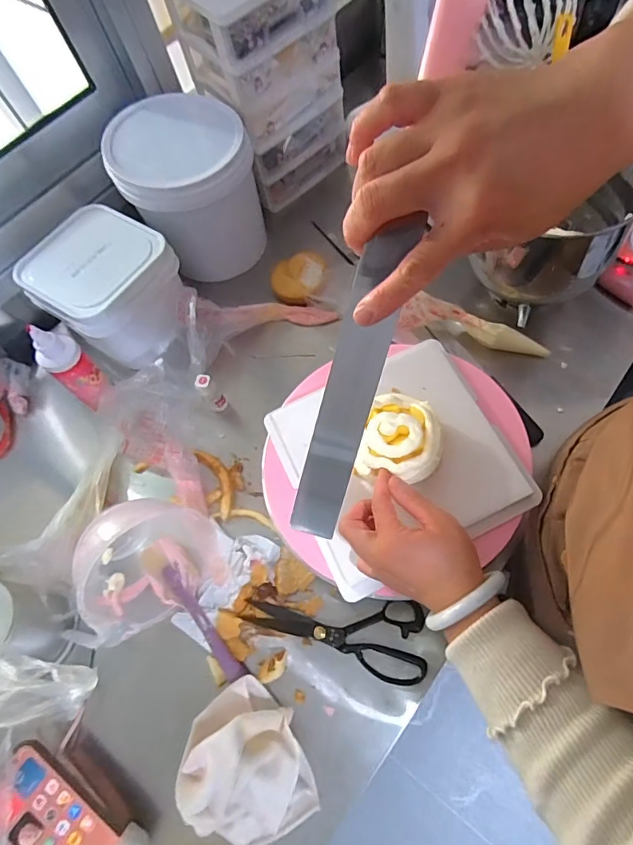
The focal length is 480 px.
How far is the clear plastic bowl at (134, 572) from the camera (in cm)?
55.4
